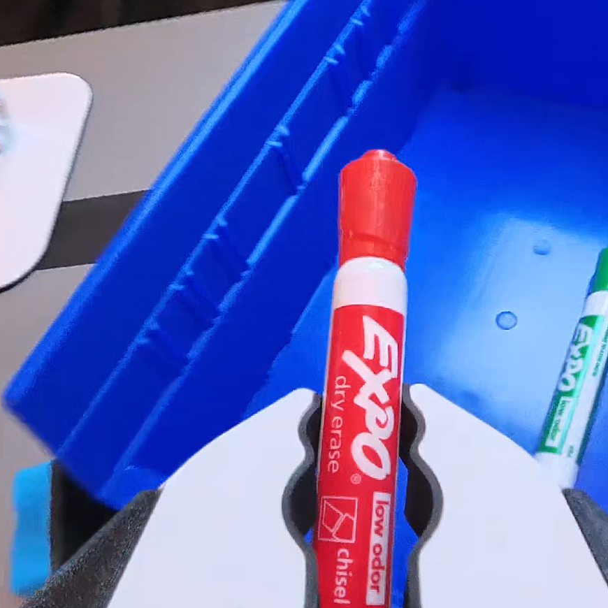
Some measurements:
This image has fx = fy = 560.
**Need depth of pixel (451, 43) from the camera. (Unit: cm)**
Around 32.9 centimeters

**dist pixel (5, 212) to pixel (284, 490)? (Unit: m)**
Around 0.338 meters

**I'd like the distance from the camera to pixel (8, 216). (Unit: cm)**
Around 37.1 centimeters

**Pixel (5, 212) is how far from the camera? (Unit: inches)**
Around 14.7 inches

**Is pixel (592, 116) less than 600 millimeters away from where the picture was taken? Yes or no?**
Yes

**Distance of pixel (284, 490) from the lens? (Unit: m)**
Around 0.090 meters

